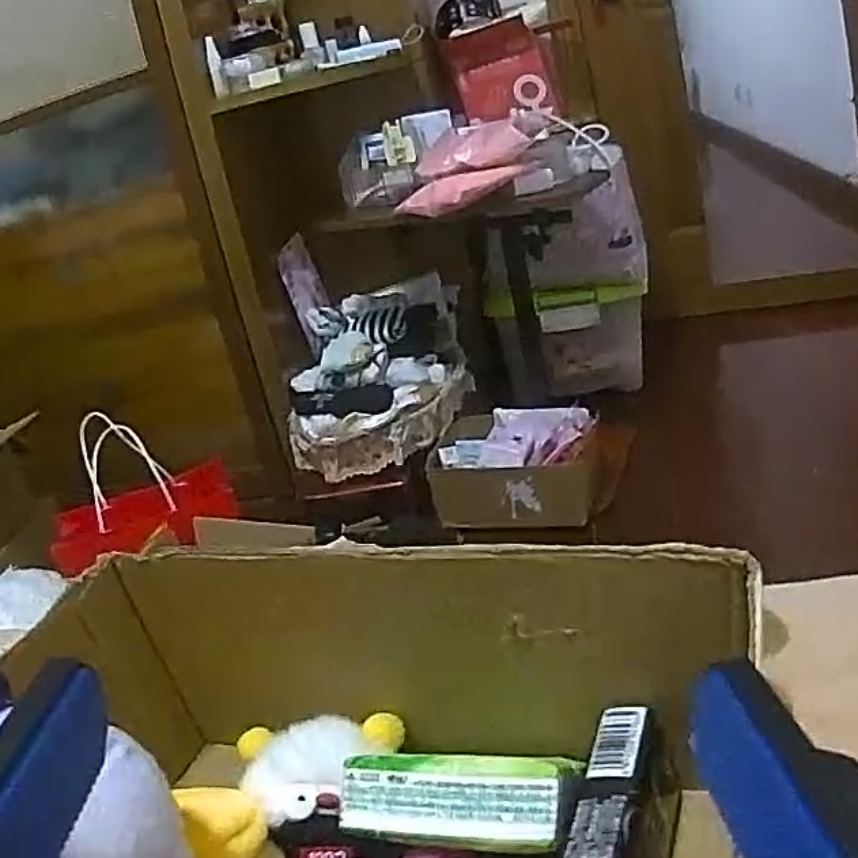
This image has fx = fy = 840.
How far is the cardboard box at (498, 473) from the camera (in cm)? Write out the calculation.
True size ≈ 25.0 cm
Edge pixels: (426, 473), (598, 473)
Apparent size = 598 − 426 = 172 px
Distance = focal length × true size ÷ apparent size = 840 × 25.0 ÷ 172 = 122.1 cm
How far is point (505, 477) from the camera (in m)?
1.191
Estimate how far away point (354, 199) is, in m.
1.269
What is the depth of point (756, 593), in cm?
20.3
